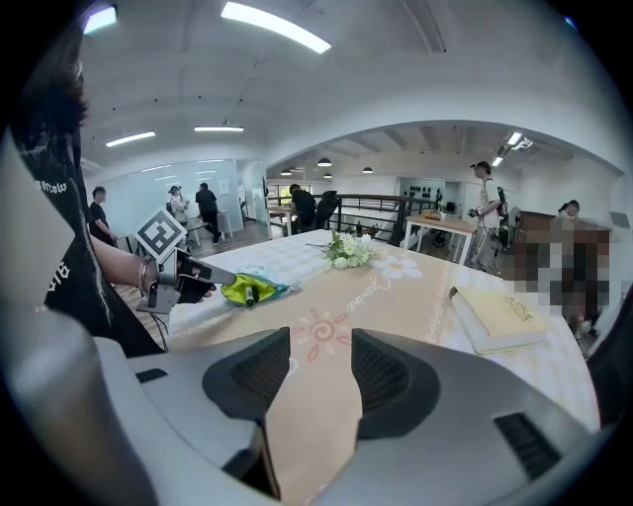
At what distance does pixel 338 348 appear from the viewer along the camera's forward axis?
20.9cm

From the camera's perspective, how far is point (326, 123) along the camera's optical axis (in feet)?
7.372

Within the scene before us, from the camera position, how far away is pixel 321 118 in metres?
2.276

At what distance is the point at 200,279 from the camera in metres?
0.211

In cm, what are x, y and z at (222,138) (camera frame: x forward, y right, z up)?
(305.4, -277.5, 327.4)

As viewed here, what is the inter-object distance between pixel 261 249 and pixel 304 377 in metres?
0.551

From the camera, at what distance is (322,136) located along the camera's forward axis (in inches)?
95.34

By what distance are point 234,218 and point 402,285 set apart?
16.152 feet

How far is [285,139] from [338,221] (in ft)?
8.555

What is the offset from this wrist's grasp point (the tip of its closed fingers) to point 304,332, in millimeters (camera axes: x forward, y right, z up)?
(131, -23, -78)

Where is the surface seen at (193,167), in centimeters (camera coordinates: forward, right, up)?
(291.0, -343.9, 238.1)

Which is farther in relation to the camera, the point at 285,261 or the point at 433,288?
the point at 285,261

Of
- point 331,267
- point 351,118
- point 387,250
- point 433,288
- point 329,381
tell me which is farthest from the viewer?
point 351,118

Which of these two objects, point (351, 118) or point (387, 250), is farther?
point (351, 118)

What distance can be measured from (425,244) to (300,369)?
11.800 ft

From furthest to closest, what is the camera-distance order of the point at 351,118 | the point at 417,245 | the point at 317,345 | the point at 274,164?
the point at 274,164 > the point at 417,245 > the point at 351,118 > the point at 317,345

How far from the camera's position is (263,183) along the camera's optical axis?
13.727 feet

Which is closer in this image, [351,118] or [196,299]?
[196,299]

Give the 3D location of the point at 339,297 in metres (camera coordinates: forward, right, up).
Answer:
(0.325, 0.040, -0.094)

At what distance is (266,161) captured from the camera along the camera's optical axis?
402.0 centimetres

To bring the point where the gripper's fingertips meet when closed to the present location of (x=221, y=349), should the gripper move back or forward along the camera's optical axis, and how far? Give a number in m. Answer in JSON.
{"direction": "back", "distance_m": 0.043}

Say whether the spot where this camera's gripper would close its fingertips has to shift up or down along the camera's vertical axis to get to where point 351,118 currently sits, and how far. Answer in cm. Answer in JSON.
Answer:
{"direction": "up", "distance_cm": 232.2}

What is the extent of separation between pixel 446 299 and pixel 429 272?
0.140 m

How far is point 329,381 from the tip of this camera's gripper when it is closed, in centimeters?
12.4

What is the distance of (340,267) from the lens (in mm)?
447

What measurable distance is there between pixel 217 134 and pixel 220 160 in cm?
75.6

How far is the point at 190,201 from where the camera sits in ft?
10.264
